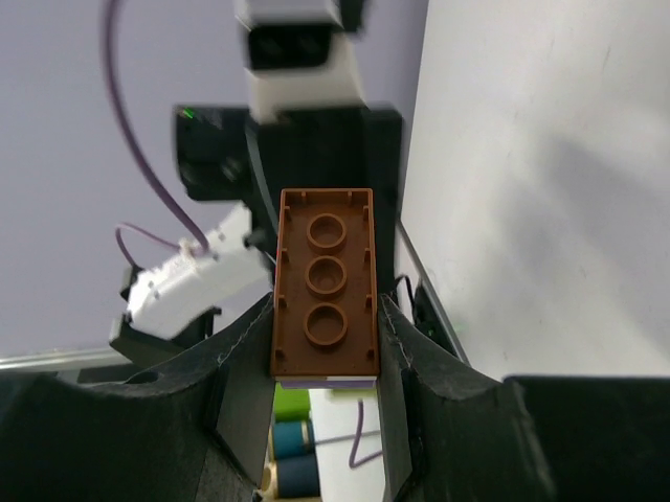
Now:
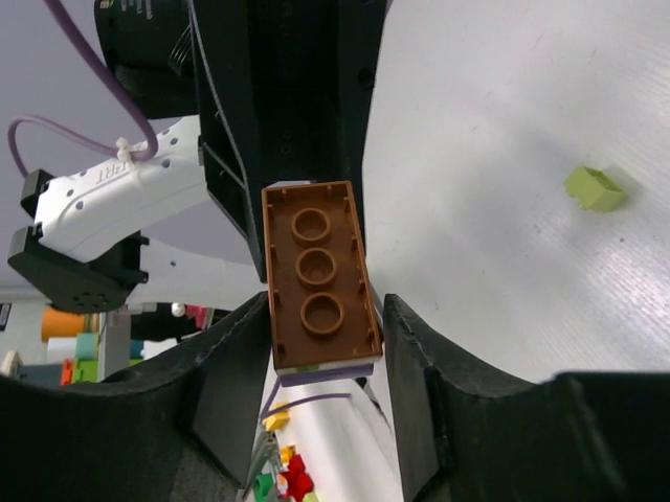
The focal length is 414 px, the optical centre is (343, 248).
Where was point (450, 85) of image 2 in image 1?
[483, 108]
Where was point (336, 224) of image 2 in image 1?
moved
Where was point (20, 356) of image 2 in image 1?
hidden
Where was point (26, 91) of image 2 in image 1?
[142, 197]
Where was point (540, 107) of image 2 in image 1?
[564, 125]
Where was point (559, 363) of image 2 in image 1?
hidden
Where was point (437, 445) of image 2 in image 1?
on the gripper
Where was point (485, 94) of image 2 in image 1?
[512, 115]
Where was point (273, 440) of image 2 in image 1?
hidden
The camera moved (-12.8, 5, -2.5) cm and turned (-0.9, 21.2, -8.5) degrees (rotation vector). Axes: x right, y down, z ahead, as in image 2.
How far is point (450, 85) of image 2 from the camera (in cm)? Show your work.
Match in image 1: (483, 108)
Lens distortion: small
With the camera's turn undone = (483, 108) rotated by (0.9, -21.2, 8.5) degrees = (344, 119)
Parallax in x = 344 − 450 = -106 px
Pixels from centre = 344 − 343 = 1 px
Depth = (focal length × move right − pixels from centre × move ahead) / parallax = (414 × (-12.8) − 1 × (-2.5)) / (-106) = (-5299.2 − (-2.5)) / (-106) = -5296.7 / (-106) = 50.0 cm
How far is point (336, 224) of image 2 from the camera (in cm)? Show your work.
Match in image 1: it moved, so can't triangulate
Depth by eye ≈ 15.3 cm
